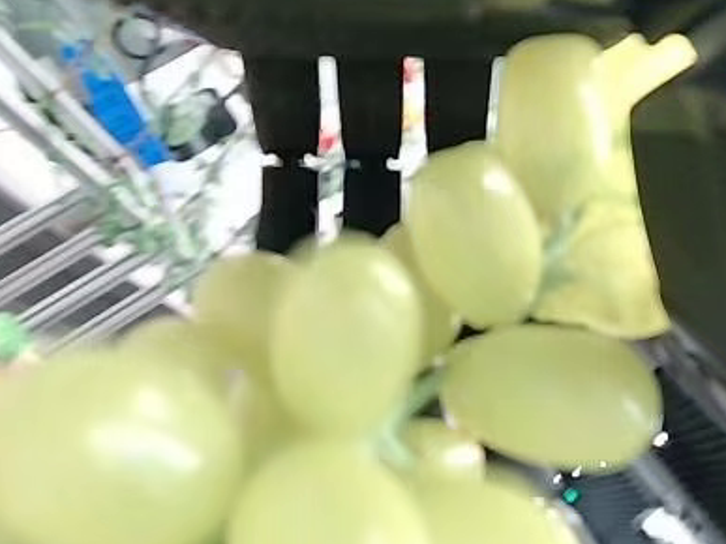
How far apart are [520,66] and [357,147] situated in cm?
4.7

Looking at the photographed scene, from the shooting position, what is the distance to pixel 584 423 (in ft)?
0.25

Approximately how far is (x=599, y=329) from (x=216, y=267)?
0.188 feet

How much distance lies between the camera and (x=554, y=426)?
0.253 ft

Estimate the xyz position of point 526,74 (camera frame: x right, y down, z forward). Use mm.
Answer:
(22, -26, 72)

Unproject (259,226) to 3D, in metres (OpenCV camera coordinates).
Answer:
(-0.021, -0.010, 0.120)

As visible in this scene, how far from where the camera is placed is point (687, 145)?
0.06 metres

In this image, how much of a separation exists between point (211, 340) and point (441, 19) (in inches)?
1.95

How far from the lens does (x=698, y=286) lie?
0.07 m

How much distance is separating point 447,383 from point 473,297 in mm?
13

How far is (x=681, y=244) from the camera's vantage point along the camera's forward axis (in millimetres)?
68

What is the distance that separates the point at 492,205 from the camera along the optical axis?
7.5 cm

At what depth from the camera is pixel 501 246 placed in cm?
7.5

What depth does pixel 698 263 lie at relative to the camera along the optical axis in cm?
6.7

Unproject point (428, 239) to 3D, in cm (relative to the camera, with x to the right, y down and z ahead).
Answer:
(0.9, -0.5, 7.8)

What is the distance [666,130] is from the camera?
6.1 centimetres
